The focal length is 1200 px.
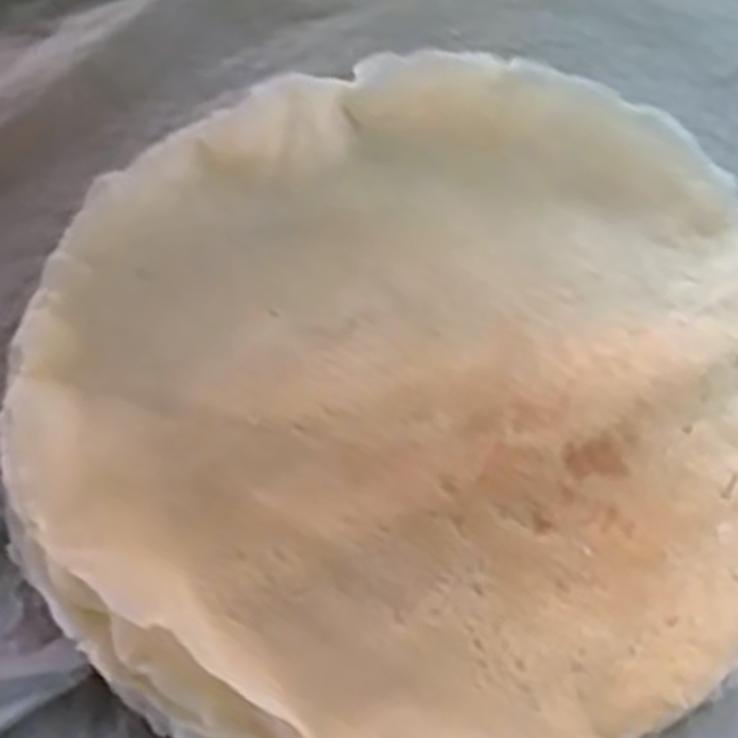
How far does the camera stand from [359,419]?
527mm

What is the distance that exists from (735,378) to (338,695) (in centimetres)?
22.1

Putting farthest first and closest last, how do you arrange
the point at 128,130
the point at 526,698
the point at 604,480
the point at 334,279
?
the point at 128,130 → the point at 334,279 → the point at 604,480 → the point at 526,698

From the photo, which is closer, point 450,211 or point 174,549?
point 174,549

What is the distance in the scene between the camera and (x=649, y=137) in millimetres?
586

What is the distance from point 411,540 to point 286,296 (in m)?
0.141

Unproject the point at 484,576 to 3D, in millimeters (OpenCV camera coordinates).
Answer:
(48, 86, 490)

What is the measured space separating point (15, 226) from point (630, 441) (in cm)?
32.8

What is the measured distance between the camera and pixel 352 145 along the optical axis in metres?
0.609

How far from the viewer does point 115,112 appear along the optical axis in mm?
657

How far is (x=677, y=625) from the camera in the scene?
464mm

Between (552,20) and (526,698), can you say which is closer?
(526,698)

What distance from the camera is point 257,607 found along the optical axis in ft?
1.587

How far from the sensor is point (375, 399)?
53.2 centimetres

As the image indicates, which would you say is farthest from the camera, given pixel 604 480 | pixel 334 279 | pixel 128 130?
pixel 128 130

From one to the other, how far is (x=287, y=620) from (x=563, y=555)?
0.382ft

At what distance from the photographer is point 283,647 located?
0.472 metres

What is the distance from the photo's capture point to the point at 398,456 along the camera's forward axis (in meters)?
0.517

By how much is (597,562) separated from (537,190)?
0.649ft

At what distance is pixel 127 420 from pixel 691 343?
0.842 feet

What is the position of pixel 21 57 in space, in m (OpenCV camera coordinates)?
(-0.190, -0.171, 0.678)

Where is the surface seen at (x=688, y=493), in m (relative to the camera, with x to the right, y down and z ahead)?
(0.135, 0.053, 0.495)
